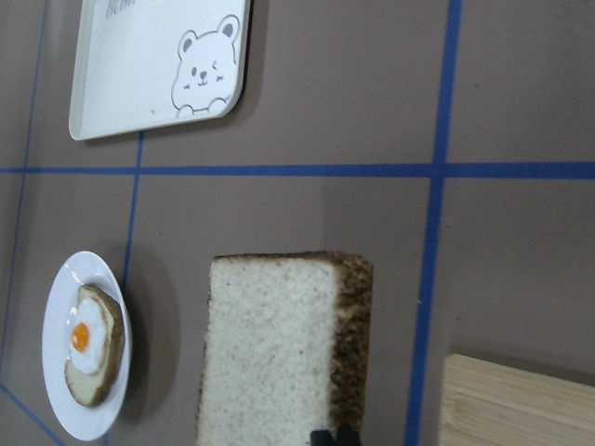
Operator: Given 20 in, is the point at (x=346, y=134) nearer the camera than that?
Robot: Yep
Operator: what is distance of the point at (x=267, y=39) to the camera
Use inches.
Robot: Close to 16.7 in.
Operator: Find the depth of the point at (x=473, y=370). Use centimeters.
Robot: Roughly 26.0 cm from the viewpoint.
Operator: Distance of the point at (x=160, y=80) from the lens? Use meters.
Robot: The camera is 0.535 m from the point at (x=160, y=80).
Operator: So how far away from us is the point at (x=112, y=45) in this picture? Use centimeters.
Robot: Around 62.4 cm.
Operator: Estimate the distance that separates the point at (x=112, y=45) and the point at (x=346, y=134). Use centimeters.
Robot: My estimate is 44.9 cm.
